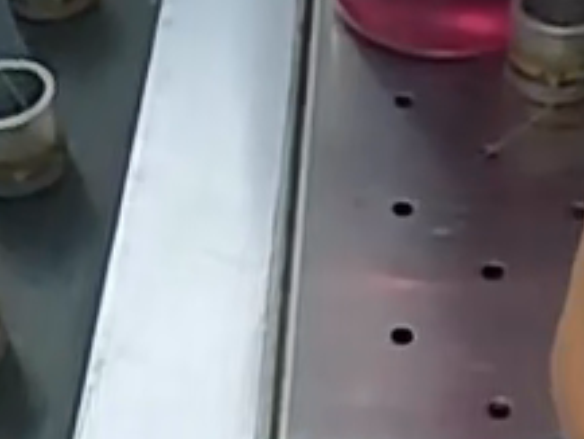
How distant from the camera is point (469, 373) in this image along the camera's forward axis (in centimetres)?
32.2

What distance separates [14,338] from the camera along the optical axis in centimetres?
34.0

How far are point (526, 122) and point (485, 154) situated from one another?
0.68 inches

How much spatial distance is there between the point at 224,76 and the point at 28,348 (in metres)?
0.096

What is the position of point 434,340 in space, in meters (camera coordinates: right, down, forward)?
(0.030, 0.026, 0.328)

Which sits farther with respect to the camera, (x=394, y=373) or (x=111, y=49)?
(x=111, y=49)

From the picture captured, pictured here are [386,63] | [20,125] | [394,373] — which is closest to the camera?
[394,373]

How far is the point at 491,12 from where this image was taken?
41.4cm

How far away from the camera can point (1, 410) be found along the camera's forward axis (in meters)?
0.328

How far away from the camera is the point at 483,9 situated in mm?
413

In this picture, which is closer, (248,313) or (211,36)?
(248,313)

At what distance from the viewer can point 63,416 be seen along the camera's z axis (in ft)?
1.081

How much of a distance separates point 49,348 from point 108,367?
2.2 cm

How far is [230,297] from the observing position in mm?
339

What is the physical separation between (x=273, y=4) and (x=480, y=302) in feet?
0.431

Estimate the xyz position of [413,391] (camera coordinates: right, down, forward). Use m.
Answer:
(0.025, 0.035, 0.320)

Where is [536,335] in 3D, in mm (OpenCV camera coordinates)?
(52, 24, 327)

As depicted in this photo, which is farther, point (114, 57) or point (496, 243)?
point (114, 57)

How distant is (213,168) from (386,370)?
0.242 ft

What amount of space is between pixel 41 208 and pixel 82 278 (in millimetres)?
23

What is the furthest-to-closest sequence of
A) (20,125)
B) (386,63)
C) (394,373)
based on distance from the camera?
(386,63), (20,125), (394,373)

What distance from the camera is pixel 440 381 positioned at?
32.1cm

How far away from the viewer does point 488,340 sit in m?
0.327
